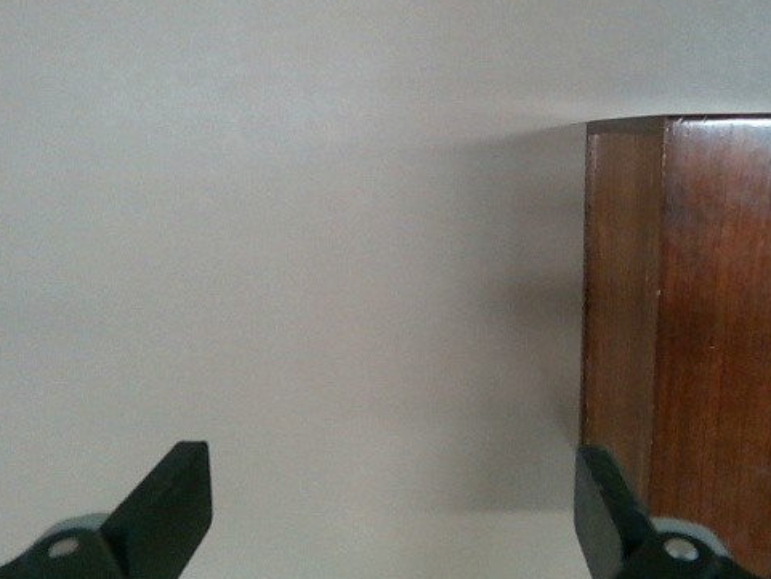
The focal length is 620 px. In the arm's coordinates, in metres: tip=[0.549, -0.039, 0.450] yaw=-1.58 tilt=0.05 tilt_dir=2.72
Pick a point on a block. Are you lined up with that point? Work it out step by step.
Block: pixel (763, 267)
Going straight down, the gripper lands at: (430, 243)
Offset right in the picture ≈ 0.222 m
Offset up in the picture ≈ 0.010 m (measured in the arm's xy plane; from this camera angle, the point appears below the landing spot)
Picture right, in the arm's axes = (cos(yaw), sin(yaw)) = (cos(-1.58), sin(-1.58)) = (-0.009, -1.000)
Picture up, in the arm's axes = (-sin(yaw), cos(yaw)) = (1.000, -0.009)
Move = offset right · picture right + offset up · picture up = 0.222 · (-0.009, -1.000) + 0.010 · (1.000, -0.009) = (0.008, -0.222) m
Goal = tip + move = (0.549, -0.039) + (0.008, -0.222) = (0.557, -0.261) m
Distance to move = √(0.008² + (-0.222)²) = 0.222 m
Lined up (within 0.02 m)? 0.222 ≥ 0.02, so no
